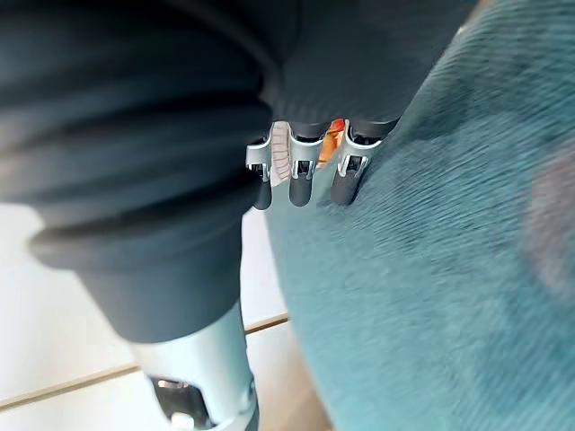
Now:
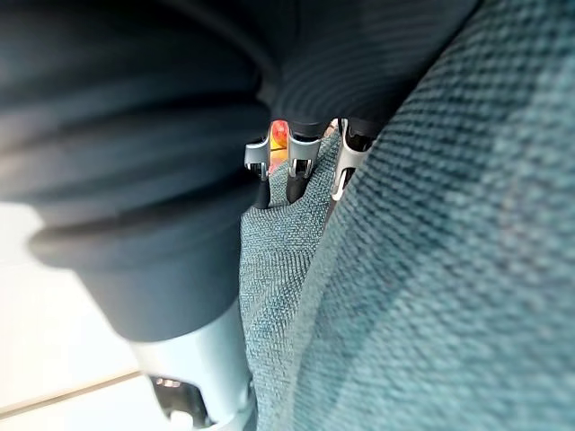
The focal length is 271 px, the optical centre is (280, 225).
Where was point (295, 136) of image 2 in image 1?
on the gripper
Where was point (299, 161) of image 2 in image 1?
on the gripper
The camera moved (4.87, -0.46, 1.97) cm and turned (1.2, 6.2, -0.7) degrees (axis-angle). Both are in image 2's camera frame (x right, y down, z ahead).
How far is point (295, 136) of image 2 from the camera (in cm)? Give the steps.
In image 1: it moves with the camera, so can't triangulate
Estimated depth ≈ 13.3 cm
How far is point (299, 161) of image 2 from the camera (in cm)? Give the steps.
In image 1: it moves with the camera, so can't triangulate
Estimated depth ≈ 14.3 cm
